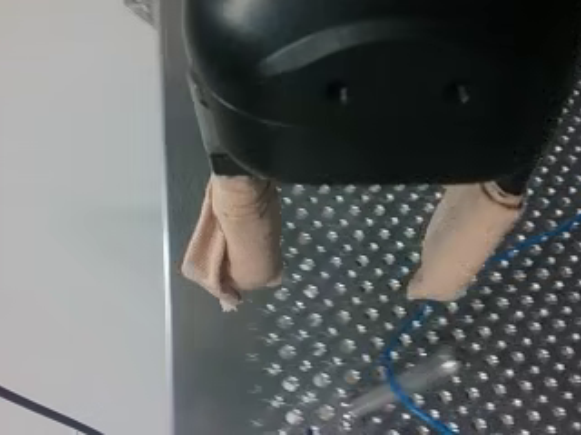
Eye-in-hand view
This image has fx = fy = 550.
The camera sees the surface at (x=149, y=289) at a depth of 36.6 cm.
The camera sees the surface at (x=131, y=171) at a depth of 40.5 cm.
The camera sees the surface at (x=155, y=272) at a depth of 37.2 cm.
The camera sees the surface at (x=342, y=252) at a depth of 39.1 cm.
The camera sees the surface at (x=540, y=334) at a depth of 38.6 cm.
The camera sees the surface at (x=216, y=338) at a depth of 35.3 cm.
